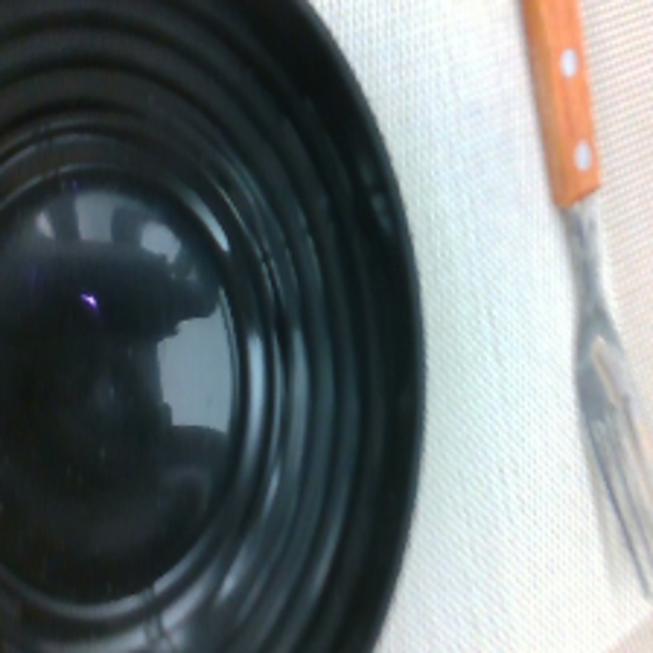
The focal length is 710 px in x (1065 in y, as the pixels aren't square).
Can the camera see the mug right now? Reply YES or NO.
NO
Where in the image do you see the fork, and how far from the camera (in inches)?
[567, 132], 9.4 inches
